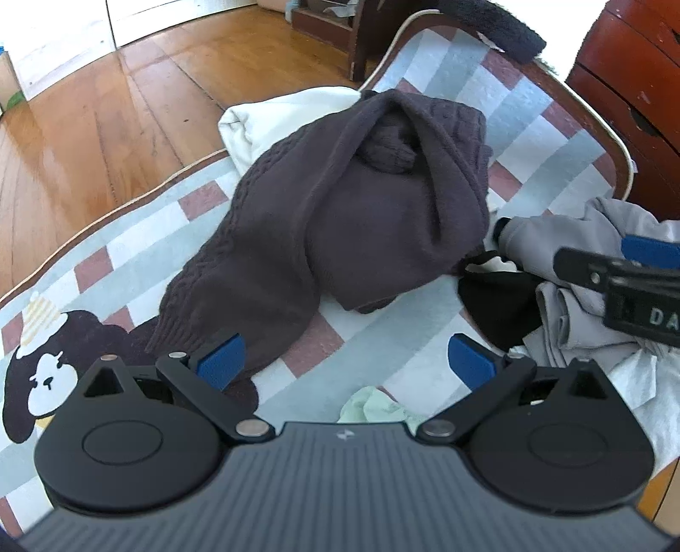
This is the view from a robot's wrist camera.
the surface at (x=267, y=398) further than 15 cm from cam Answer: Yes.
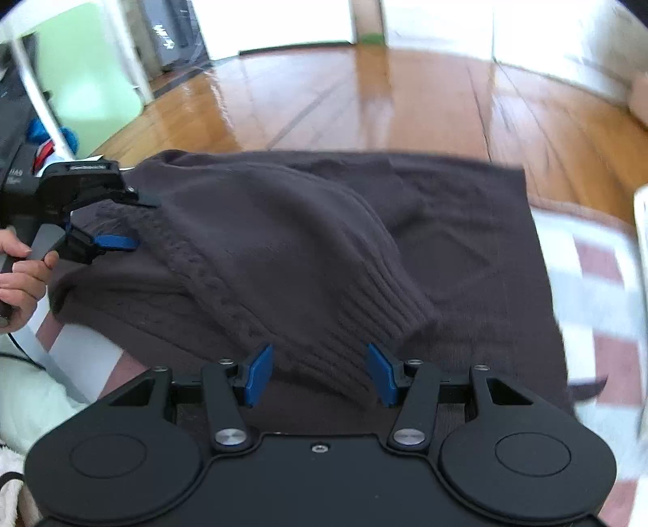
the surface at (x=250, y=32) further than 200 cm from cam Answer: No.
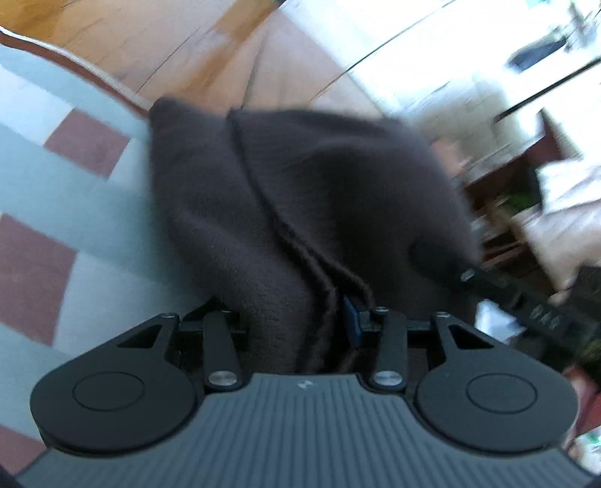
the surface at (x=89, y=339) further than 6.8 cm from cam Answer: Yes.
